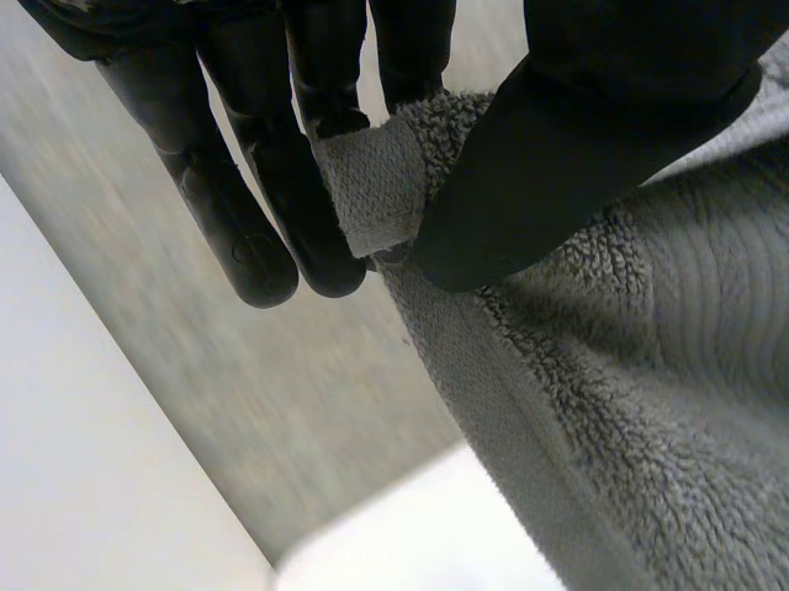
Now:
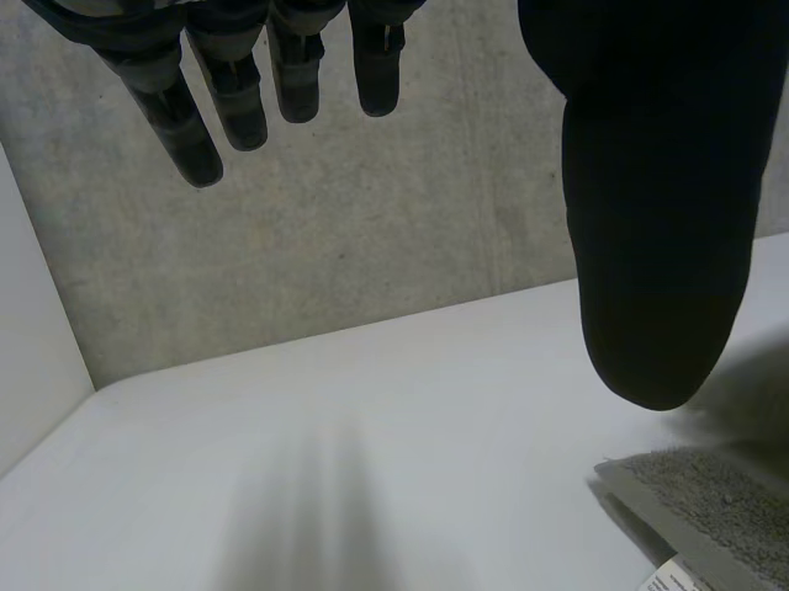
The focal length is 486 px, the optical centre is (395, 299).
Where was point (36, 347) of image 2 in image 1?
[228, 553]
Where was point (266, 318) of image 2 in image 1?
[393, 455]
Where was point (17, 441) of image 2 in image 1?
out of view
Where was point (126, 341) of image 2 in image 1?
[283, 515]
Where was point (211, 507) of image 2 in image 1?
out of view
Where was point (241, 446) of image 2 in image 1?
out of view
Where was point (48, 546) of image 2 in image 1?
out of view
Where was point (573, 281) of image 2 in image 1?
hidden
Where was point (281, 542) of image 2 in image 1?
out of view
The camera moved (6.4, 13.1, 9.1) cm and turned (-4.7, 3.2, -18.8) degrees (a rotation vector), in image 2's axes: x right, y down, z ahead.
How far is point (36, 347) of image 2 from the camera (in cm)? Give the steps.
In image 1: (228, 553)
Lens distortion: small
Corrected for the turn = (228, 553) rotated by (4.7, -3.2, 18.8) degrees = (137, 440)
Shift in x = 137 − 36 = 101 px
Pixels from centre = 137 − 395 = -258 px
Depth = (focal length × move right − pixels from centre × move ahead) ÷ shift = (486 × 6.4 − (-258) × 9.1) ÷ 101 = (3110.4 − (-2347.8)) ÷ 101 = 5458.2 ÷ 101 = 54.0 cm
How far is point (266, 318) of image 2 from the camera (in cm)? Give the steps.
In image 1: (393, 455)
Lens distortion: small
Corrected for the turn = (393, 455) rotated by (4.7, -3.2, 18.8) degrees = (324, 400)
Shift in y = 400 − 318 = 82 px
Pixels from centre = 400 − 299 = 101 px
Depth = (focal length × move down − pixels from centre × move ahead) ÷ shift = (486 × 13.1 − 101 × 9.1) ÷ 82 = (6366.6 − 919.1) ÷ 82 = 5447.5 ÷ 82 = 66.4 cm
